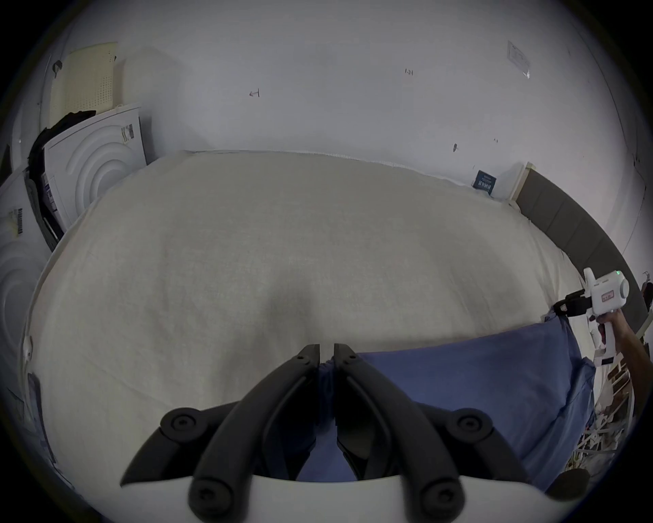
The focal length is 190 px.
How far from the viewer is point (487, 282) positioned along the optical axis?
0.913 ft

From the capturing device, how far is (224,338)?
165mm

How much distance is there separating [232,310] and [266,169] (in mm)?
451

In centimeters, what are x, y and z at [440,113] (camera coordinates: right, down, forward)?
(53.6, -69.8, 62.8)

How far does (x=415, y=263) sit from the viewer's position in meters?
0.283

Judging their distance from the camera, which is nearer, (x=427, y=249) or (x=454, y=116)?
(x=427, y=249)

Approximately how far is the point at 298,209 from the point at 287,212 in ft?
0.071

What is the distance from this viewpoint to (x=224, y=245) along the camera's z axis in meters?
0.256

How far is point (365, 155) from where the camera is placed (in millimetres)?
801

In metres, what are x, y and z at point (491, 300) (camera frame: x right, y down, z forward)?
(0.282, 0.065, 0.248)

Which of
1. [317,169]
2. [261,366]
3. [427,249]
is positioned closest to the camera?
[261,366]

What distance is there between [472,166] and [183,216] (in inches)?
50.04

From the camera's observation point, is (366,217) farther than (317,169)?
No

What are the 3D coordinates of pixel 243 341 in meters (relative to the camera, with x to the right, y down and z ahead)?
(-0.082, 0.077, 0.168)

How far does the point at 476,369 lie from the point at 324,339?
0.189 metres

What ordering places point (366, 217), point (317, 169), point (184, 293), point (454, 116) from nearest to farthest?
1. point (184, 293)
2. point (366, 217)
3. point (317, 169)
4. point (454, 116)

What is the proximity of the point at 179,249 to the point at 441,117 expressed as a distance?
1093 millimetres

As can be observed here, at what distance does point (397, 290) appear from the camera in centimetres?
24.1

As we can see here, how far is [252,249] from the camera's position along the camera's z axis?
0.258 metres

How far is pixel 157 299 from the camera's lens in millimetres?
175

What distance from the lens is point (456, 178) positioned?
33.47 inches

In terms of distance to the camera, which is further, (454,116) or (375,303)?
(454,116)

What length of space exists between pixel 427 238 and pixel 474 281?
12.2 cm
